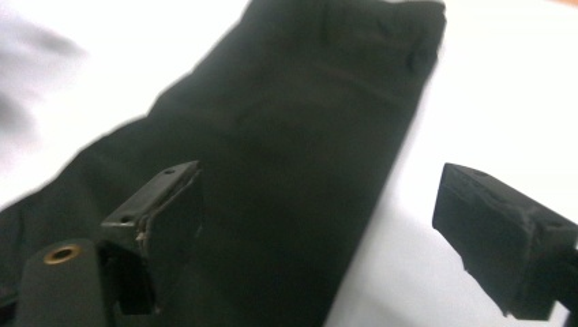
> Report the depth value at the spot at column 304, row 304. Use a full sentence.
Along the camera's viewing axis, the spot at column 304, row 304 is 0.156 metres out.
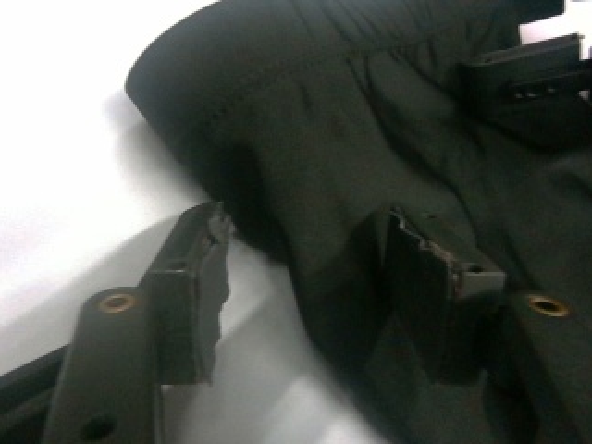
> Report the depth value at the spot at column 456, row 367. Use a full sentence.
Along the camera's viewing axis, the spot at column 456, row 367 is 0.078 metres out.
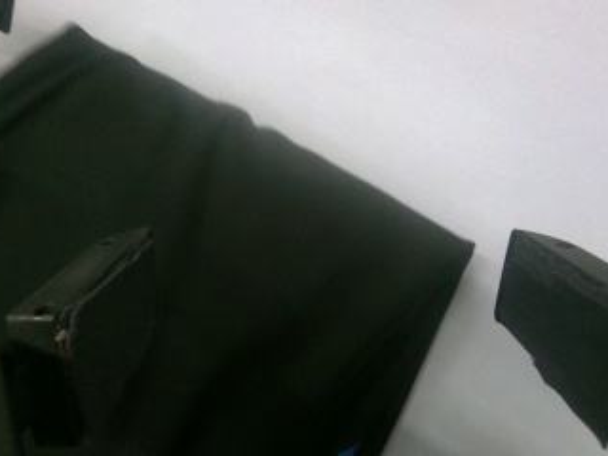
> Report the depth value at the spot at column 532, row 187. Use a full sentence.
Along the camera's viewing axis, the spot at column 532, row 187 is 0.159 metres out.
